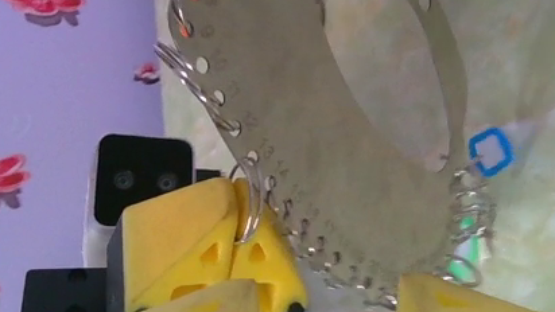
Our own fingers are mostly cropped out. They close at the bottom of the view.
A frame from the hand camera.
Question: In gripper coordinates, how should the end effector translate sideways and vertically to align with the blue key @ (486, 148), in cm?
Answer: Right: 9.8cm; down: 8.6cm.

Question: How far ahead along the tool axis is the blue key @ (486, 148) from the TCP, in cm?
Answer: Roughly 19.9cm.

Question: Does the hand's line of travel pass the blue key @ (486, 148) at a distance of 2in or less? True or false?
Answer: False.

